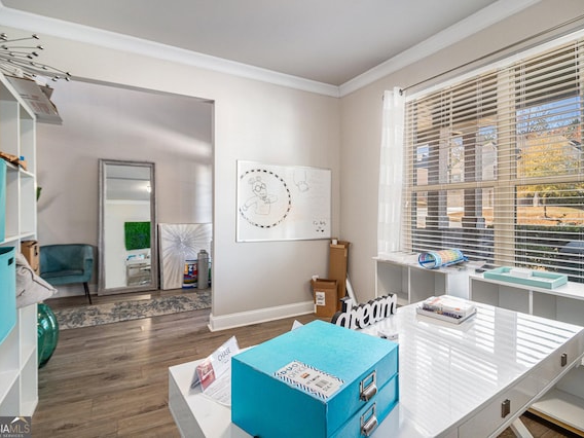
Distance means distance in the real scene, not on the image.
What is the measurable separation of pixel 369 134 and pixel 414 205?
931 mm

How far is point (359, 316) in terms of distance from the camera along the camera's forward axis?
1.19m

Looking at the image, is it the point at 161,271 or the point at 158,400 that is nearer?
the point at 158,400

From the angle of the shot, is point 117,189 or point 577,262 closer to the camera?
point 577,262

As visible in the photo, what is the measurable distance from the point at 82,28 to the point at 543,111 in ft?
11.0

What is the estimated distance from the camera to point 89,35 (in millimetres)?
2554

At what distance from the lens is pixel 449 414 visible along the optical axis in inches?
28.5

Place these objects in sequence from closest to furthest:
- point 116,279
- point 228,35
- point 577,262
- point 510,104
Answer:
point 577,262 < point 510,104 < point 228,35 < point 116,279

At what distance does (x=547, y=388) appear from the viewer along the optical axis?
1001mm

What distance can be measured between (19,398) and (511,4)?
12.1ft

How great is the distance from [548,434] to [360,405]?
70.3 inches

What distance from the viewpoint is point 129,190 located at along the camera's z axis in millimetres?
4689

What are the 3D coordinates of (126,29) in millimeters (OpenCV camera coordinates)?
(-1320, -1518, 2549)

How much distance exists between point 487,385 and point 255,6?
2.51 m

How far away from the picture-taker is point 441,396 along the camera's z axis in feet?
2.60

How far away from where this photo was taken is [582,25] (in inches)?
69.6

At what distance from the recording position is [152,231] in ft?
15.6

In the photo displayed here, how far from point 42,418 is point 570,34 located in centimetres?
377

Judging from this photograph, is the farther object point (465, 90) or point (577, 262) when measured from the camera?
point (465, 90)

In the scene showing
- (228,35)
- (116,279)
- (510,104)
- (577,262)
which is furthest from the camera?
(116,279)

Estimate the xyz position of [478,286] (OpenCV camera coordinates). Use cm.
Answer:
(122, 44, 205)

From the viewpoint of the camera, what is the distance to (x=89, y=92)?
180 inches

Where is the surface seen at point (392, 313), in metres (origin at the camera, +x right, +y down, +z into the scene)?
(0.44, 0.42, 1.39)
